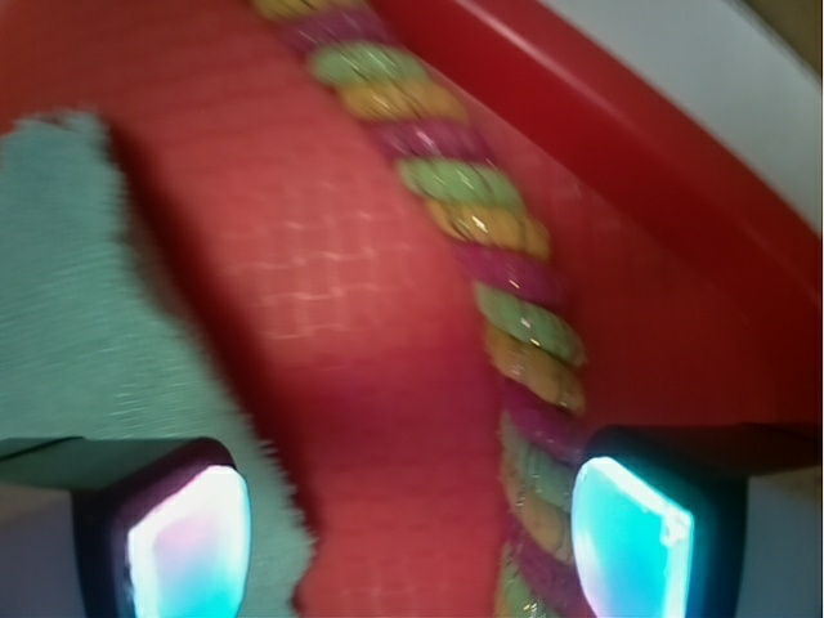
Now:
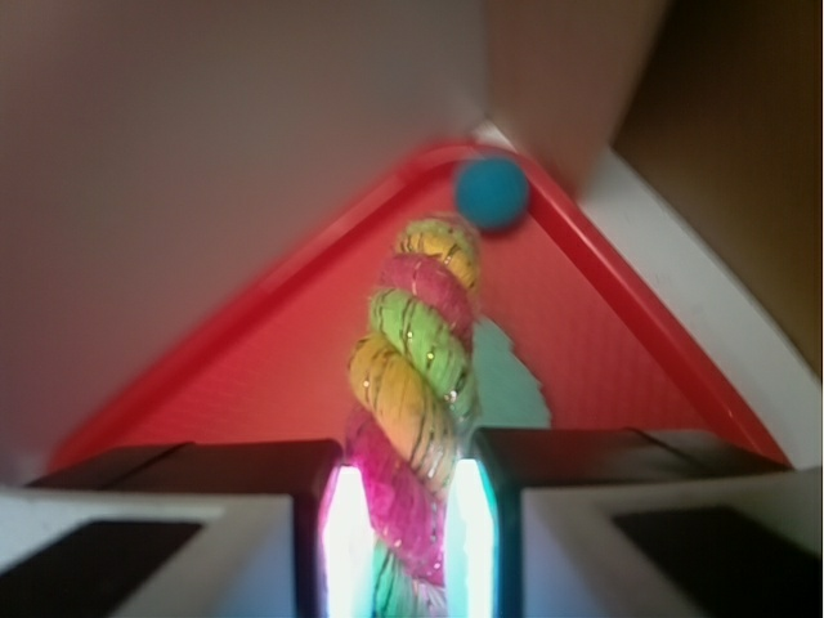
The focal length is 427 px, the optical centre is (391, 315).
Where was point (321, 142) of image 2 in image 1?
out of view
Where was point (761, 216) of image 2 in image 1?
out of view
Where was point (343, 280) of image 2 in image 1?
out of view
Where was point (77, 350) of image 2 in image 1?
out of view
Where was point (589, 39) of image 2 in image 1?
out of view
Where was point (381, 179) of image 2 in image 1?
out of view
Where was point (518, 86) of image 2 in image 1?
out of view
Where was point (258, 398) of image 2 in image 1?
out of view
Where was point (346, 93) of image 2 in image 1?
out of view
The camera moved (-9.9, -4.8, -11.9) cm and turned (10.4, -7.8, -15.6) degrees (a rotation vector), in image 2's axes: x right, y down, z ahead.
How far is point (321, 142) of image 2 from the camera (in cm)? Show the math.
Same point in image 1: out of view, so can't triangulate
Estimated depth ~ 20.4 cm
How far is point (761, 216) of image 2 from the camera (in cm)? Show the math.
Same point in image 1: out of view, so can't triangulate
Estimated depth ~ 17.9 cm
